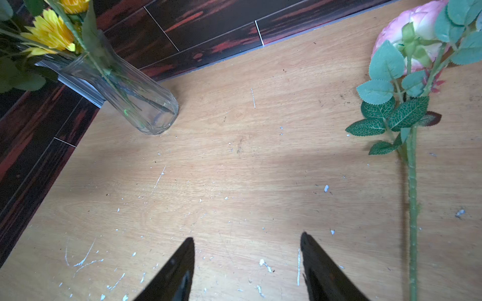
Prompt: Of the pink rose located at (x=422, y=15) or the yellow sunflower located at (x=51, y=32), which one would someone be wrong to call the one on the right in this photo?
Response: The yellow sunflower

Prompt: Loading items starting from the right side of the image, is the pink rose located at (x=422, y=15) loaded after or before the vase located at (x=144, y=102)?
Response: Before

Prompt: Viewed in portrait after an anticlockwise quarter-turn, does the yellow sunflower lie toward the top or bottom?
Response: Bottom

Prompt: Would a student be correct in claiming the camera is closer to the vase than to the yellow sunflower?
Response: No

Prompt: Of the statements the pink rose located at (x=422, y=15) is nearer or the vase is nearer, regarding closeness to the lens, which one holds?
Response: The pink rose is nearer

